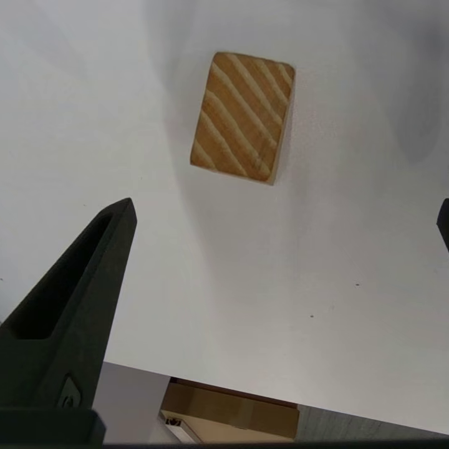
<question>teleop here, will the striped wedge fit between the pads at 40 millimeters open?</question>
<answer>yes</answer>
